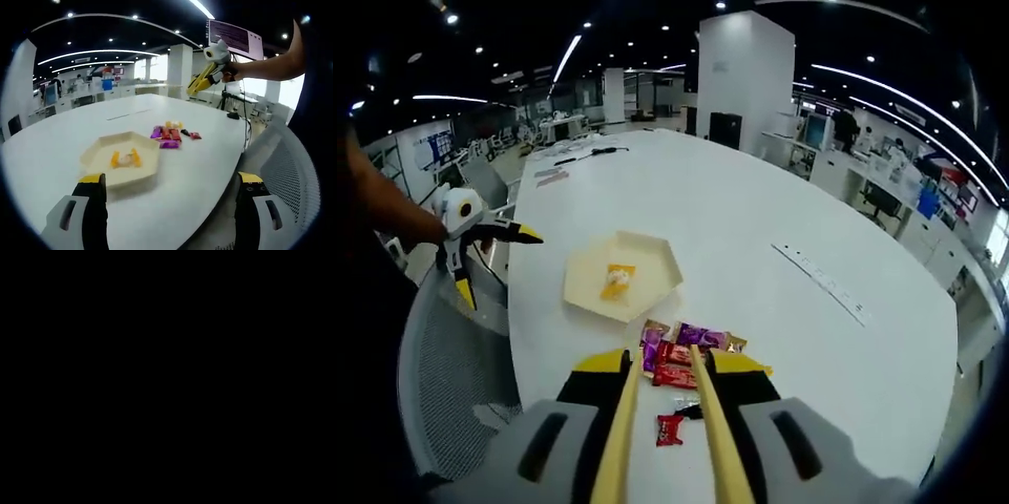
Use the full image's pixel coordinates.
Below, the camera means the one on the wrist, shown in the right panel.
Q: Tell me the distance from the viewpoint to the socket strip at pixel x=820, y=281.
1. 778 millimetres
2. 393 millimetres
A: 2
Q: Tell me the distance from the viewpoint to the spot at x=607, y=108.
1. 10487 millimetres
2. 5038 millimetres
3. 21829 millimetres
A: 2
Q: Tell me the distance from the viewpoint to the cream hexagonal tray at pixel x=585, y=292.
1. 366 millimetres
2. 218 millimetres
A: 1
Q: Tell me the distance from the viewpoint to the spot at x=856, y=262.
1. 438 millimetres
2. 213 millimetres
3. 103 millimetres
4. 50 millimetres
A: 1
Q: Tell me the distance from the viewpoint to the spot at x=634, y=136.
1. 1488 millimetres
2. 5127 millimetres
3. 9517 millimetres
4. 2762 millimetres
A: 1
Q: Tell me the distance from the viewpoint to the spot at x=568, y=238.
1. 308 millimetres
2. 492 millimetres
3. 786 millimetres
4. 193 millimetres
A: 2
